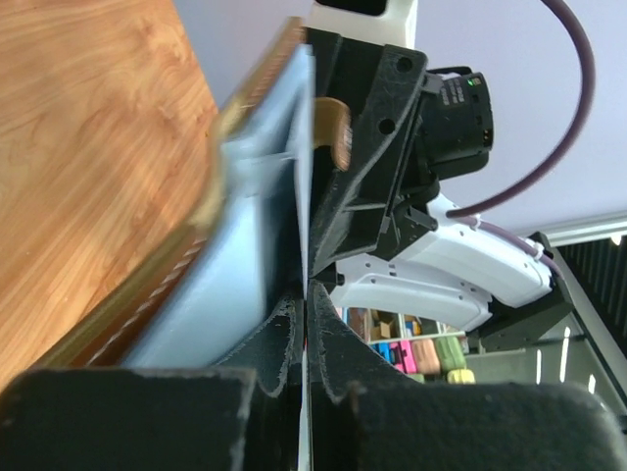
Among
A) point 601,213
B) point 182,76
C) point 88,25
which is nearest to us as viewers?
point 88,25

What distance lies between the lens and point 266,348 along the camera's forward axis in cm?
8.6

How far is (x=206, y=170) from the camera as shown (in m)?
0.542

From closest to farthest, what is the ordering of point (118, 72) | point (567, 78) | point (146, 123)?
point (118, 72) < point (146, 123) < point (567, 78)

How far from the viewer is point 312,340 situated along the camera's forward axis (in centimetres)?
9.4

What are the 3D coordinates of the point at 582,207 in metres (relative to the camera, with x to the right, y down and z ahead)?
(0.466, -0.048, 0.733)

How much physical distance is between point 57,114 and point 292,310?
295 millimetres

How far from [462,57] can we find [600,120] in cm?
23.7

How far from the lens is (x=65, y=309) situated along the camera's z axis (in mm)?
288

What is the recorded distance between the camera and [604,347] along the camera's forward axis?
3968mm

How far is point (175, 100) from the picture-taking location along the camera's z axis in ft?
1.639

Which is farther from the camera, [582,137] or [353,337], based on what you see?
[582,137]

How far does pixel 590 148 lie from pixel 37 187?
738 millimetres

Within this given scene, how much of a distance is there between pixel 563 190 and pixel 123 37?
691mm

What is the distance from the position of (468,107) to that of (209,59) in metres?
0.461

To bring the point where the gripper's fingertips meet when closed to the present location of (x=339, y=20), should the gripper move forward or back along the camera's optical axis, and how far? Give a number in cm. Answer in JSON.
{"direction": "forward", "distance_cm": 6.6}

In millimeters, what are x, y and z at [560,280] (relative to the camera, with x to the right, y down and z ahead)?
(259, 47, 442)

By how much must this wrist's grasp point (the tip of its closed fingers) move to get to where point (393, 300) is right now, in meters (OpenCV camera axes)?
(0.090, 0.053, 0.315)

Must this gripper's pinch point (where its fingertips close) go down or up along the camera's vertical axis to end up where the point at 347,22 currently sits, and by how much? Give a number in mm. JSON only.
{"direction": "up", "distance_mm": 127}

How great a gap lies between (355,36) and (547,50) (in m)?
0.500

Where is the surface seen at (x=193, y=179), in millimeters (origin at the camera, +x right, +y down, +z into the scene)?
(-144, -67, 507)

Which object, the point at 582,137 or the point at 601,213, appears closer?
the point at 582,137

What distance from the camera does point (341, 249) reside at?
20.7cm

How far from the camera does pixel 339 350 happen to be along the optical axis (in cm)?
8.6

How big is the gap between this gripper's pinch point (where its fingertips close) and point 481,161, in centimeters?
21.5

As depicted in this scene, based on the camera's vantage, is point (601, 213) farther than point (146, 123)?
Yes

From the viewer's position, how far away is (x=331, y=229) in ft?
0.576
